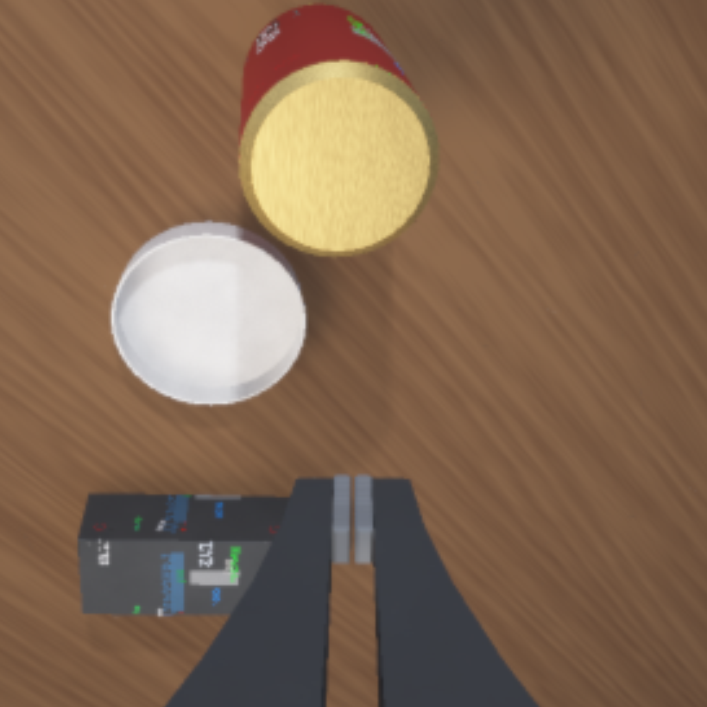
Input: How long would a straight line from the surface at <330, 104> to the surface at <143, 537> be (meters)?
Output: 0.278
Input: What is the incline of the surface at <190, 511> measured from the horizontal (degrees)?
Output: 90
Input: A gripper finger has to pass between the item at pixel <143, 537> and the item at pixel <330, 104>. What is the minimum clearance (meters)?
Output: 0.201
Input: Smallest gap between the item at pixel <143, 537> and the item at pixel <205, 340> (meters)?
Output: 0.073
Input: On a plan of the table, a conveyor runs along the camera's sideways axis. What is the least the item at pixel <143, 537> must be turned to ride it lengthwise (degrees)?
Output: 6
